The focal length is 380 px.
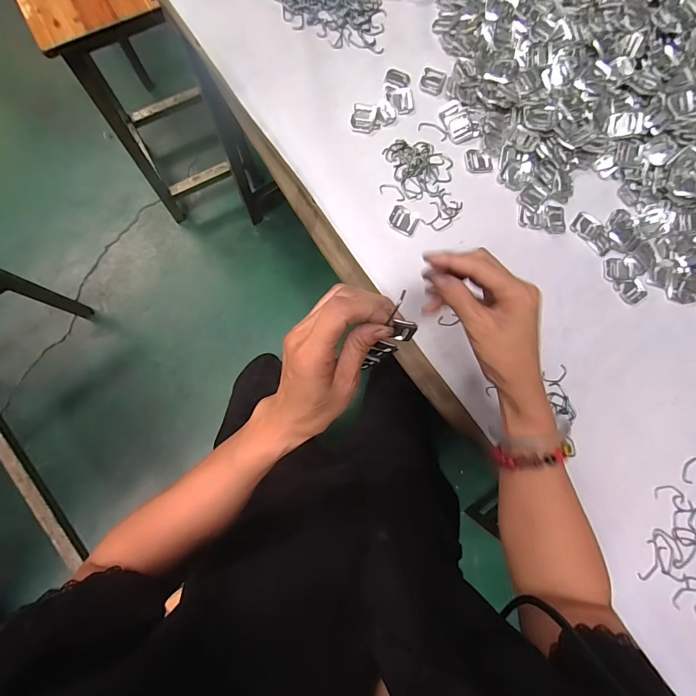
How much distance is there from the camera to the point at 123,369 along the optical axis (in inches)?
46.30

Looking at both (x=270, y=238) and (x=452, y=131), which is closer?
(x=452, y=131)

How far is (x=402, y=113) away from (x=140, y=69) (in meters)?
1.231

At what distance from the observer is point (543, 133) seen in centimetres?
47.9

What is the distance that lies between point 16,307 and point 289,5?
1111mm

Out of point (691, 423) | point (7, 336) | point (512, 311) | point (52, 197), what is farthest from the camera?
point (52, 197)

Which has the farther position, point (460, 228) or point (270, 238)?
point (270, 238)

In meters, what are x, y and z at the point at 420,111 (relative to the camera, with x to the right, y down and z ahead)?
(0.093, -0.306, 0.489)

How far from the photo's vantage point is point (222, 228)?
4.078 feet

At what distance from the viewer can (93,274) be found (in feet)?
3.979

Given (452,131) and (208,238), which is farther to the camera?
(208,238)

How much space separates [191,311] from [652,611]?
1.215m

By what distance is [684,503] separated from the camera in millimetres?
440

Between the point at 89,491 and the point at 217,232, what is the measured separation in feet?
2.847

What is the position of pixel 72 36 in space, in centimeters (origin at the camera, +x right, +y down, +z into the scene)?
(-49.1, -55.3, 67.2)

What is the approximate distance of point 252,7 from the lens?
19.46 inches

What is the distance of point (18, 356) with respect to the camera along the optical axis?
111.6 centimetres

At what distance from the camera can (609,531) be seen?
1.444 feet

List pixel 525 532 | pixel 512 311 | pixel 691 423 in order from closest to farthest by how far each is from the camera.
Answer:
pixel 512 311, pixel 525 532, pixel 691 423

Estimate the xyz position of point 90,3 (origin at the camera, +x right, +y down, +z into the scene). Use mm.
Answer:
(-458, -612, 672)

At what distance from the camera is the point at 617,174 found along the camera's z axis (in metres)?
0.490

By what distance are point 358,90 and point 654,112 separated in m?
0.369

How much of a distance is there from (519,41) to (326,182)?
0.318m
